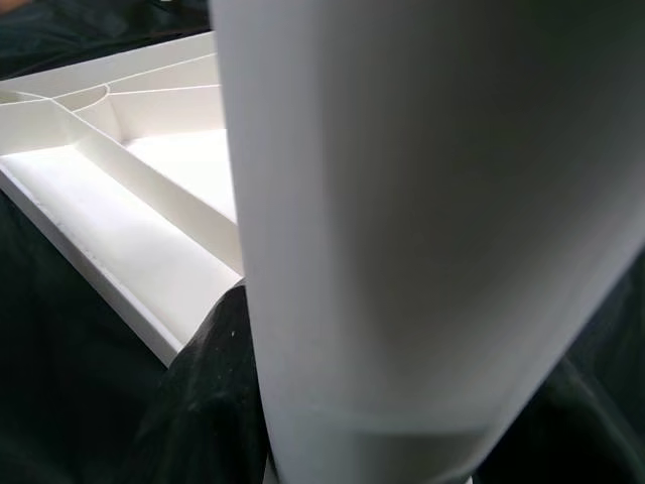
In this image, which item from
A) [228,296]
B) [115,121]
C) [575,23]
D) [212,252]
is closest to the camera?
[575,23]

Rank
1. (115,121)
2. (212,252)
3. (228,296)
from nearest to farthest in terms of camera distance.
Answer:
(228,296)
(212,252)
(115,121)

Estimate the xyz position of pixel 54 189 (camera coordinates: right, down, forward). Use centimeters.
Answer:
(-13.6, -2.5, 20.8)

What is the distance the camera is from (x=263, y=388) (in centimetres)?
6.3

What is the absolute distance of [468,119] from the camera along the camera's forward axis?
4.2cm

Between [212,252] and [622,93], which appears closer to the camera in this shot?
[622,93]

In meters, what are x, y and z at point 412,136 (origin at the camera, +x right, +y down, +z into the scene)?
(0.010, -0.011, 0.044)

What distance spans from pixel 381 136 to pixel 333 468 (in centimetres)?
4.8

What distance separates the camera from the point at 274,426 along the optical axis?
0.063 m

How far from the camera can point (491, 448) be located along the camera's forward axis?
6.4cm

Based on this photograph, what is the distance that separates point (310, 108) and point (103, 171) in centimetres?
21.1

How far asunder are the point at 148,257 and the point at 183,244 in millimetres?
15

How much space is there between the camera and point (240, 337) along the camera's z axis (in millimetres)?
63

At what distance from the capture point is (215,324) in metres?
0.065

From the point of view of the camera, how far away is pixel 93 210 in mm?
194

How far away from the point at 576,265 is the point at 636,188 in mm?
12

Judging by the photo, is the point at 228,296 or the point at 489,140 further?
the point at 228,296

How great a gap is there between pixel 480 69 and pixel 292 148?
0.022 metres

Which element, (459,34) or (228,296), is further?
(228,296)

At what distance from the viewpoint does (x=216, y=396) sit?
56 millimetres

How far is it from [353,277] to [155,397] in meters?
0.033

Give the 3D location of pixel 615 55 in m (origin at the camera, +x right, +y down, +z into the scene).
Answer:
(0.028, -0.017, 0.039)

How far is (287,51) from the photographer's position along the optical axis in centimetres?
4.3
